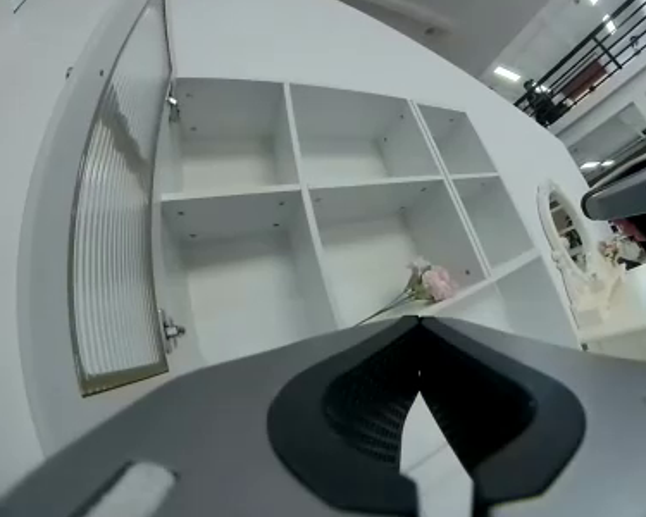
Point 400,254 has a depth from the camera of 0.80 m.
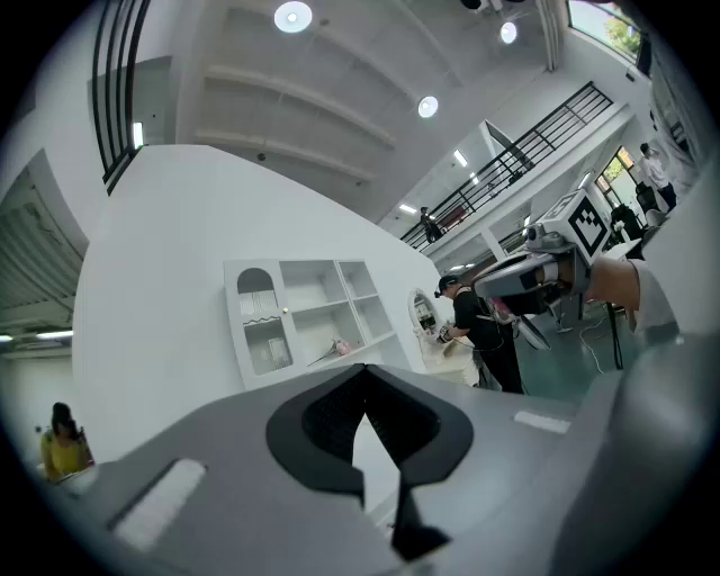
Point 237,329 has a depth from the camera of 0.64 m.
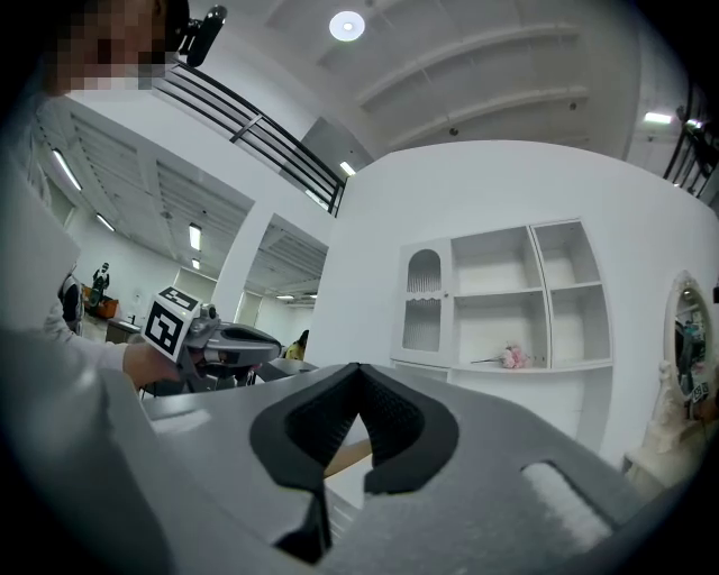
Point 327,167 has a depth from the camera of 2.26 m.
